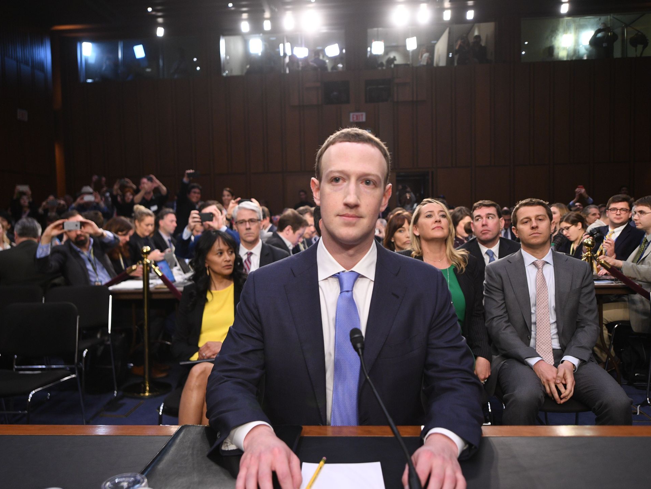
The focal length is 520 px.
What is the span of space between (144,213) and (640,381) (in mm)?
5044

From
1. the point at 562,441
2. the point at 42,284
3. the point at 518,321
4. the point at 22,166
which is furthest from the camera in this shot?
the point at 22,166

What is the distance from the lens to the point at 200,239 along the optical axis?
3.18 metres

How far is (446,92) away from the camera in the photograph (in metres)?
12.4

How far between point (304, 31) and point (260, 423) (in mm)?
12761

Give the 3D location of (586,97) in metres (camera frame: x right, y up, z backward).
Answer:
(6.09, 3.42, -12.17)

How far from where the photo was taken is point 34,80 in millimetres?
12360

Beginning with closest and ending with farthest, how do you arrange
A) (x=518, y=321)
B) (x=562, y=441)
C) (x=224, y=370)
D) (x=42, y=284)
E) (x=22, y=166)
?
(x=562, y=441), (x=224, y=370), (x=518, y=321), (x=42, y=284), (x=22, y=166)

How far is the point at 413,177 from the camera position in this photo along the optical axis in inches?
503

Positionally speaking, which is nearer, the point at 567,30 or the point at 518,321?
the point at 518,321

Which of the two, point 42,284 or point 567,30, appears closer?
point 42,284

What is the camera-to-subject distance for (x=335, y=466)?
3.22 feet

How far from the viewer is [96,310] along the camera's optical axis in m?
4.16

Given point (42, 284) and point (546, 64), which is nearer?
point (42, 284)

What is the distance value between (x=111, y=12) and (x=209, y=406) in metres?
12.9

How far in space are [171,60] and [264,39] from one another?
2398mm

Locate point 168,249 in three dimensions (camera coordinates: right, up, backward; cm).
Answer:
(-167, -6, -550)

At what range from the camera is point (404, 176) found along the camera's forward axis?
41.9 ft

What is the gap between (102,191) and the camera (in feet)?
32.8

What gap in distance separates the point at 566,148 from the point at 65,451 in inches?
519

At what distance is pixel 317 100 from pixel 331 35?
5.36ft

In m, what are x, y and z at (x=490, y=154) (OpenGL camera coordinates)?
(3.96, 2.16, -12.51)

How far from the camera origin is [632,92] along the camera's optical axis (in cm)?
1206
